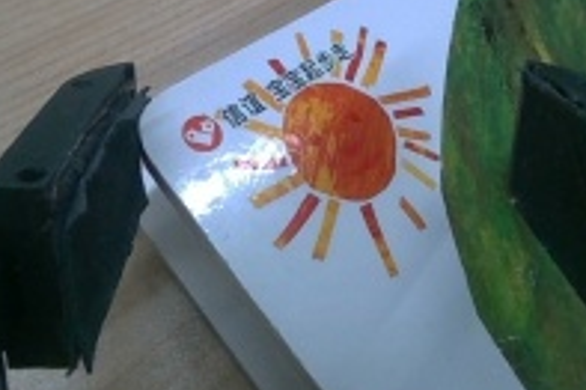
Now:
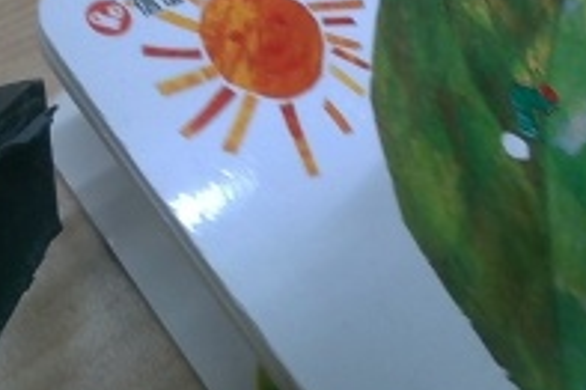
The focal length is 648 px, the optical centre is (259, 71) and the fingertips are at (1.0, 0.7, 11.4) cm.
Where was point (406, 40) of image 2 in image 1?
[471, 125]
